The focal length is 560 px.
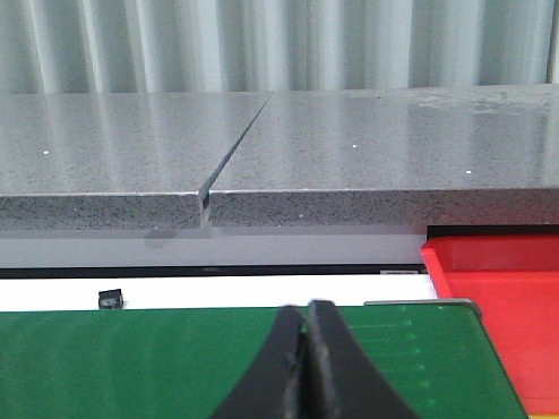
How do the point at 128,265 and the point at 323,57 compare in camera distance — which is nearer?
the point at 128,265

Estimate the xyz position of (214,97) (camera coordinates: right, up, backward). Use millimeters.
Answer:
(-122, 210, -1050)

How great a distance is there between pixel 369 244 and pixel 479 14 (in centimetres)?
66.2

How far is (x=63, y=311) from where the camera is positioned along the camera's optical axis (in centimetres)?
39.8

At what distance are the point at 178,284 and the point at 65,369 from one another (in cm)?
23.5

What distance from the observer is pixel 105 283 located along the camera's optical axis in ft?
1.912

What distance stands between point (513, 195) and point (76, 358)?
392 mm

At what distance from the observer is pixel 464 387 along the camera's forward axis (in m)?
0.303

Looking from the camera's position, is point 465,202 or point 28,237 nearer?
point 465,202

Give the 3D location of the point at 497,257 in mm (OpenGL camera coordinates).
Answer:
(215, -47, -544)

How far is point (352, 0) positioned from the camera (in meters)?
1.052

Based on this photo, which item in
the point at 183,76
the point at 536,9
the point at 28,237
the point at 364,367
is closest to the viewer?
the point at 364,367

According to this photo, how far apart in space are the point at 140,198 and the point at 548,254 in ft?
1.311

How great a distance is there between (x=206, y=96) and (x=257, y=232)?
568 millimetres

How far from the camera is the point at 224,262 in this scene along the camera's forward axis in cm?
58.7

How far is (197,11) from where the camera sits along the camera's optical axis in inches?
42.16

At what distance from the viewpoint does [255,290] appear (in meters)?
0.550

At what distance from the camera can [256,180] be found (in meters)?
0.566

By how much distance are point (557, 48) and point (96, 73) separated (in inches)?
35.18

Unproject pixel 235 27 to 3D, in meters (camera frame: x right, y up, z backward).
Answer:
(-0.086, 0.360, -1.101)

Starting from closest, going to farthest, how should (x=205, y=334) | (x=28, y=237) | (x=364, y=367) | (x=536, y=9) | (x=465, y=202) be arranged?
(x=364, y=367), (x=205, y=334), (x=465, y=202), (x=28, y=237), (x=536, y=9)

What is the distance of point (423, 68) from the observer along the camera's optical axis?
1.086 m

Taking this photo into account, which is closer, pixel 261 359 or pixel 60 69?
pixel 261 359
